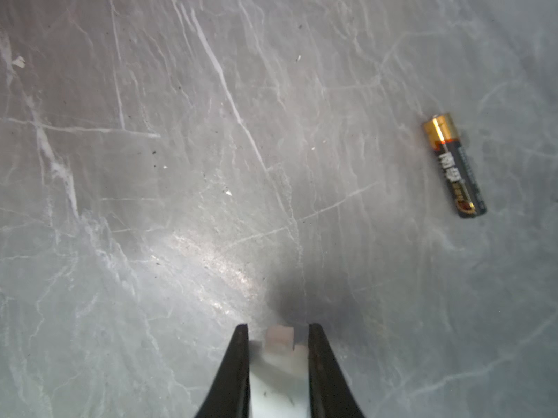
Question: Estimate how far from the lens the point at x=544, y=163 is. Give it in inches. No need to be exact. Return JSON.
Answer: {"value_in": 4}

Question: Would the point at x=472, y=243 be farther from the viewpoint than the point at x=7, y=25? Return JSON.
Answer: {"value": false}

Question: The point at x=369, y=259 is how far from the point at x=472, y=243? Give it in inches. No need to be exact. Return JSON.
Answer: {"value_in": 2}

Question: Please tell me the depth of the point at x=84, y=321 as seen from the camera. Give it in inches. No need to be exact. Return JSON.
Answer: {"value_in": 5}

